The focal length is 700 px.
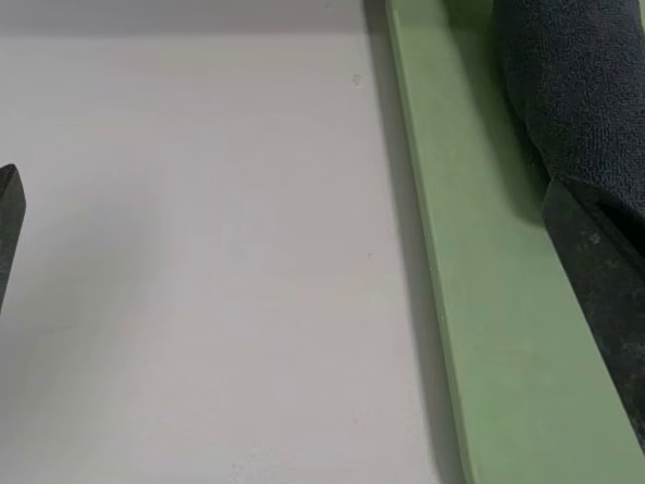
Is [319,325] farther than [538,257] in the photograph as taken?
No

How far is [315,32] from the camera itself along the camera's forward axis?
0.32m

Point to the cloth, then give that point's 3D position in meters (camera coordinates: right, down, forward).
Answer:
(588,73), at (0.105, -0.067, 0.293)

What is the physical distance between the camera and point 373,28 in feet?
1.09

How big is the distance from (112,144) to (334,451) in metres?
0.15

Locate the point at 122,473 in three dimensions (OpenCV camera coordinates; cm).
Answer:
(-7.2, 8.3, 24.7)

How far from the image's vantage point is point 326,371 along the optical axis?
0.28m

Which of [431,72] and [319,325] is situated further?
[431,72]

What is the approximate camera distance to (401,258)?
29.9 cm

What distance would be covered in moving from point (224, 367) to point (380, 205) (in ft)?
0.31

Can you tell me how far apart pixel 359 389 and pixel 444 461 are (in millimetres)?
41

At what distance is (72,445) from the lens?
9.67 inches

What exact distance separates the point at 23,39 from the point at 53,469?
0.586 ft

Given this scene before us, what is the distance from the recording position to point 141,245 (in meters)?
0.27

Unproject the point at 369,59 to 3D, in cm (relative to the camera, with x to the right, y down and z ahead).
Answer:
(2.1, -8.4, 32.5)

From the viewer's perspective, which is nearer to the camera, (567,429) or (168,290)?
(168,290)

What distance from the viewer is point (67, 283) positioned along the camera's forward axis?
0.26 meters

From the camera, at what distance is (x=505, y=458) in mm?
282
